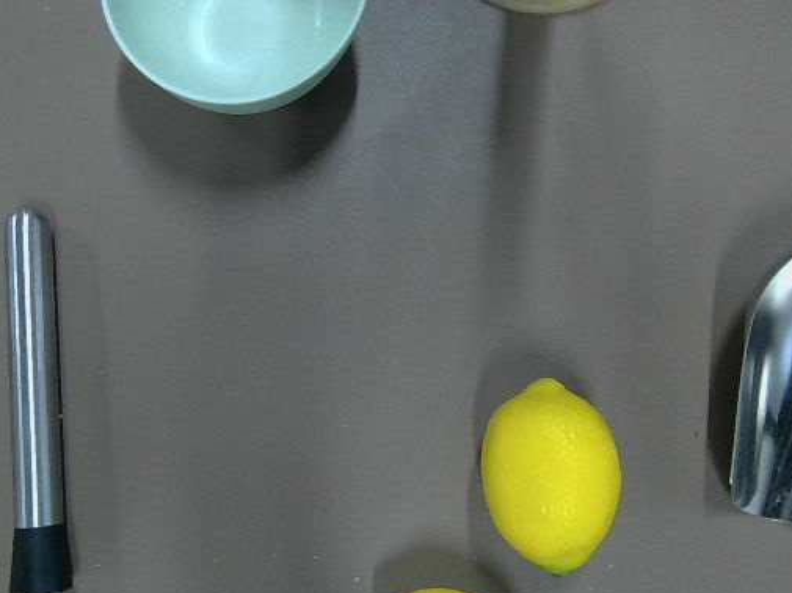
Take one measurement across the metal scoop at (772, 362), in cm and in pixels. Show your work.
True size ≈ 12.3 cm
Edges: (772, 278), (772, 518)
Size in the image = 518 - 278 = 240 px
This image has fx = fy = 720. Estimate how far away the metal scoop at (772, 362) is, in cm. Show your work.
Distance = focal length * true size / size in the image = 720 * 12.3 / 240 = 36.9 cm
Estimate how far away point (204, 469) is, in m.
0.40
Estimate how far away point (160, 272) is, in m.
0.41
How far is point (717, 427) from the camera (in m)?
0.38
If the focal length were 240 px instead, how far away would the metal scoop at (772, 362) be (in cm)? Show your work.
Distance = focal length * true size / size in the image = 240 * 12.3 / 240 = 12.3 cm
